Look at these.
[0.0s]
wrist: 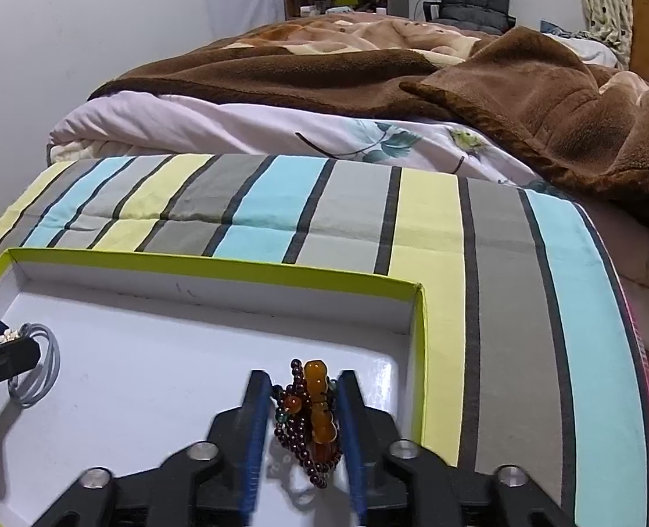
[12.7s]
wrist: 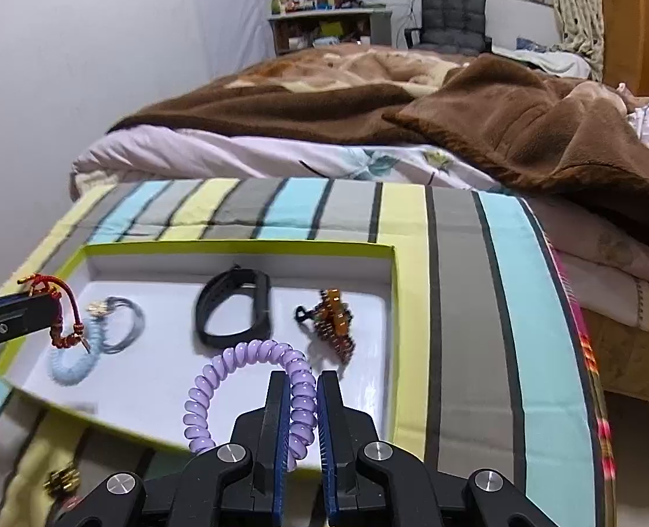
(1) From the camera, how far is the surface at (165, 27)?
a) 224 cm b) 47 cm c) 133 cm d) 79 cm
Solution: c) 133 cm
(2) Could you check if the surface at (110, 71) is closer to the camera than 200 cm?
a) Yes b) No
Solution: a) Yes
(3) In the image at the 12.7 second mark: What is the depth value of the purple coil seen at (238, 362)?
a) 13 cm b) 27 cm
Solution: a) 13 cm
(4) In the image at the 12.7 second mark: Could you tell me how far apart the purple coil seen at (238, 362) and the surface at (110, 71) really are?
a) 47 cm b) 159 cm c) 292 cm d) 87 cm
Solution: b) 159 cm
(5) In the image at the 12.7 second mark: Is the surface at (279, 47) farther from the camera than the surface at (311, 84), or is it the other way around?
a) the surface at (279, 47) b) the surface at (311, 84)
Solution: a) the surface at (279, 47)
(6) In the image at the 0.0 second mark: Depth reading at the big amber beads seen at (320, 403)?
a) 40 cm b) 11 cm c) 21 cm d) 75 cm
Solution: b) 11 cm
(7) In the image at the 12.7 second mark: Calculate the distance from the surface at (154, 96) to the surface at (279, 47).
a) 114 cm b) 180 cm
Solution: a) 114 cm
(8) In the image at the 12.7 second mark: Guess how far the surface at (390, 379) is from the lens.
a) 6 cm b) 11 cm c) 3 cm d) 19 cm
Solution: d) 19 cm
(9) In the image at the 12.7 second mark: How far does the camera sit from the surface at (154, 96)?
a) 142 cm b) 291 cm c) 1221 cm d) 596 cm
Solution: a) 142 cm
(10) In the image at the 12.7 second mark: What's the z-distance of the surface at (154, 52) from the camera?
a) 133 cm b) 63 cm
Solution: a) 133 cm
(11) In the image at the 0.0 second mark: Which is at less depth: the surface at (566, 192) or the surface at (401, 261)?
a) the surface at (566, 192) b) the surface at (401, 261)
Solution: b) the surface at (401, 261)
